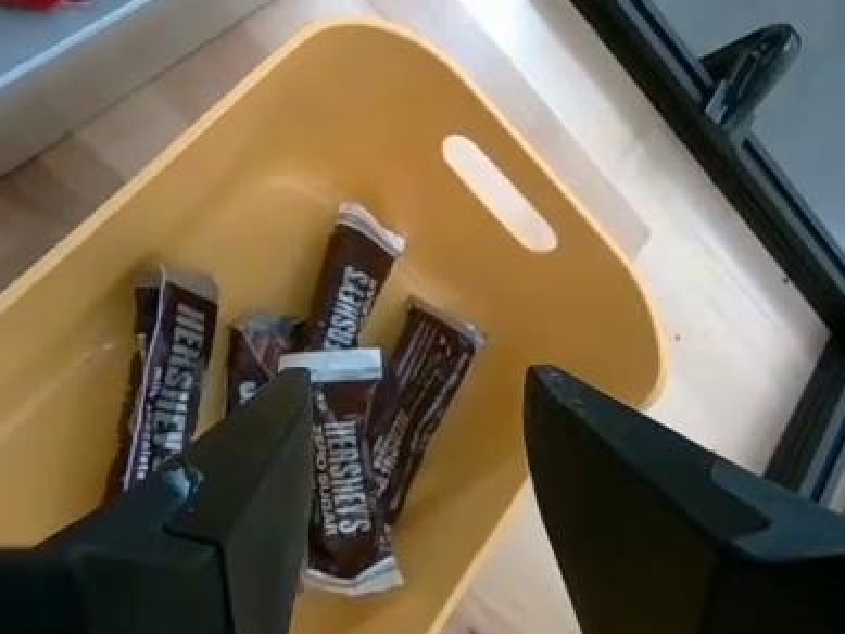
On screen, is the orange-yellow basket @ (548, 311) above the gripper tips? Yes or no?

Yes

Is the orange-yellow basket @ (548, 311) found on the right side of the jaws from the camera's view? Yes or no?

Yes

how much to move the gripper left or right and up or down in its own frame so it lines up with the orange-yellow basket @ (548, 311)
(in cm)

5 right, 3 down

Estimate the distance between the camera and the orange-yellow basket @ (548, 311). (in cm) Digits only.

23

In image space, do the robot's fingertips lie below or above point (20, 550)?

Above

